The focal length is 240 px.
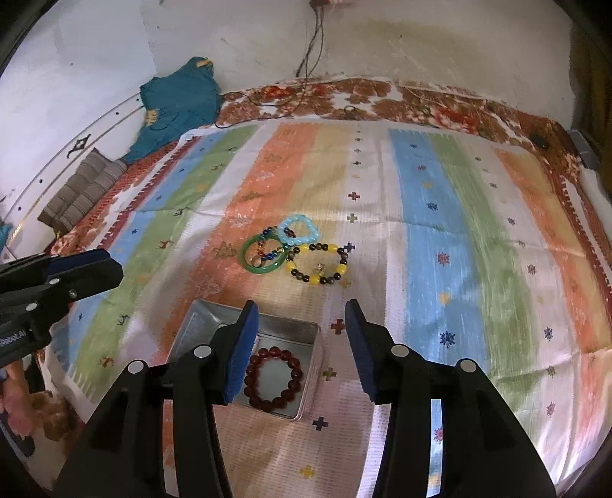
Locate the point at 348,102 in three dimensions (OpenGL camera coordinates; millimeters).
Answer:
(147, 511, -685)

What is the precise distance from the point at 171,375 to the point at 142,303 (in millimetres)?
318

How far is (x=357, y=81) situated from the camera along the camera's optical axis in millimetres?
719

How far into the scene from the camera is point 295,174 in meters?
0.46

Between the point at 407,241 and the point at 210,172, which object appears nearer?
the point at 407,241

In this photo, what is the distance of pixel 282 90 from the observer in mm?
806

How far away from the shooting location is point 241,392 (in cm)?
22.1

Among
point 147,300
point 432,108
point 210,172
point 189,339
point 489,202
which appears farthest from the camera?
point 432,108

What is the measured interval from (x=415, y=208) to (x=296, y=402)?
340 mm

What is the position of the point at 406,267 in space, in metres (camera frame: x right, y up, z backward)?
(0.136, -0.022, -0.296)

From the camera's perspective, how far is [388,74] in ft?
2.28

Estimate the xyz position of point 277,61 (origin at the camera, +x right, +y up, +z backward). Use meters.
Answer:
(-0.119, 0.802, -0.753)

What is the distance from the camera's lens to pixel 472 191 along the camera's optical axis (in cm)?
38.1

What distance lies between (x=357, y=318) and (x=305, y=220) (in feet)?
0.93

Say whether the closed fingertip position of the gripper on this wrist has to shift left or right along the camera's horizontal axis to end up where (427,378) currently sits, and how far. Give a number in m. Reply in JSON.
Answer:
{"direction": "right", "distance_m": 0.038}

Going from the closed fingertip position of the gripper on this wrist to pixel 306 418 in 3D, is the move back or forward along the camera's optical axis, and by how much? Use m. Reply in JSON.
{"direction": "forward", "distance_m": 0.066}

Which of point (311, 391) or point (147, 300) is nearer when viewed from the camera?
point (311, 391)

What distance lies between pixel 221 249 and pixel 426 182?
396 millimetres

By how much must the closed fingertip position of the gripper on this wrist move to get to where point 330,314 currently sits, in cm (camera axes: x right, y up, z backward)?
(2.9, -4.0, -14.5)

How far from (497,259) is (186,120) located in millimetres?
1025

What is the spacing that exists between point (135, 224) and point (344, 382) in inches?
20.83

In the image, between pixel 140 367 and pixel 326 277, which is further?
pixel 326 277

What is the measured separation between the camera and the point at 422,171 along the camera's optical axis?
42.8 cm

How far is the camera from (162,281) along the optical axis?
12.87 inches

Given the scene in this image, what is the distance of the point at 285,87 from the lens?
0.81 meters

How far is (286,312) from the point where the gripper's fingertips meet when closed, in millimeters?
163

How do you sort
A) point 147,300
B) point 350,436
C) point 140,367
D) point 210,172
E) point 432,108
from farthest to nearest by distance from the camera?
point 432,108 > point 210,172 > point 147,300 > point 350,436 > point 140,367
